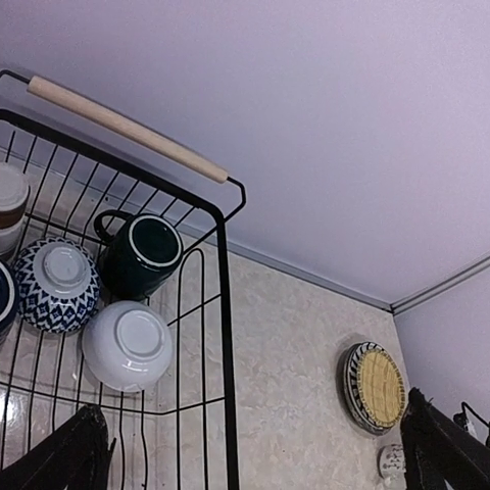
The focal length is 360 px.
Robot, how far forward along the gripper's pointing direction is the white bowl near (127, 339) from your fingertips, in inches? Answer in JSON.
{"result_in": 8.7}

If the gripper moves 20 inches in the direction it points, is it still short of the dark mug near (140, 257), or not? Answer in JSON.
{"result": false}

Work out how far left or right the white bowl near (127, 339) is from the claw. (in inches) Answer in JSON. Positive means right.
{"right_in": -5.2}

